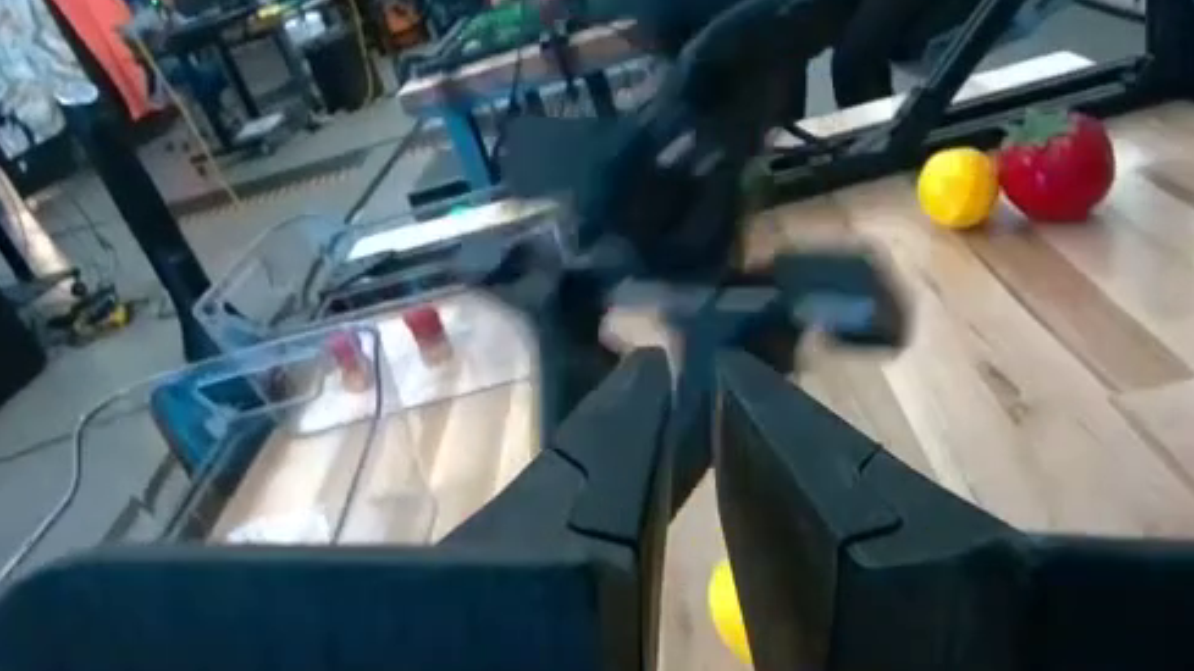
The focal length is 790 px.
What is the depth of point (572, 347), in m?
0.30
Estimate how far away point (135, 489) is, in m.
2.18
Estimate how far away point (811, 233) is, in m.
0.58
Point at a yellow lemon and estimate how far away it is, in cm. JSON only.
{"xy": [955, 184], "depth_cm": 50.9}
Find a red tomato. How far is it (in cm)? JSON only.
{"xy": [1053, 154], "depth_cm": 47.6}
